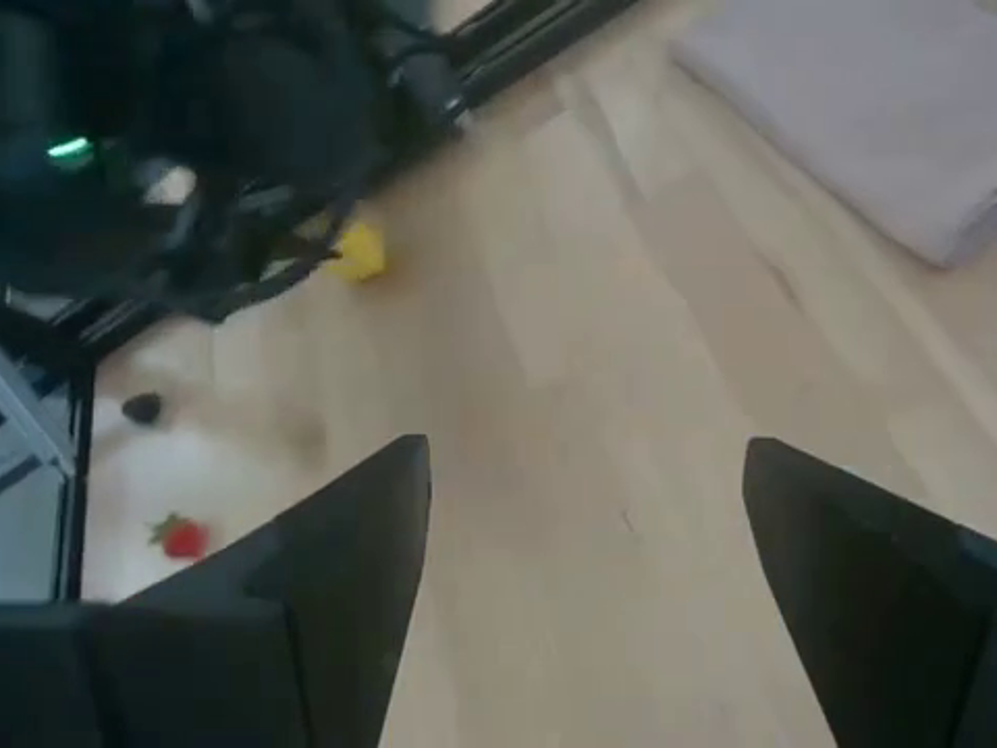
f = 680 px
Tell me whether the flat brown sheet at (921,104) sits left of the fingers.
No
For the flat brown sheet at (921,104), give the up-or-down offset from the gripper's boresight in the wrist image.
64 mm up
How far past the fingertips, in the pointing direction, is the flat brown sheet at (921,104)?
270 mm
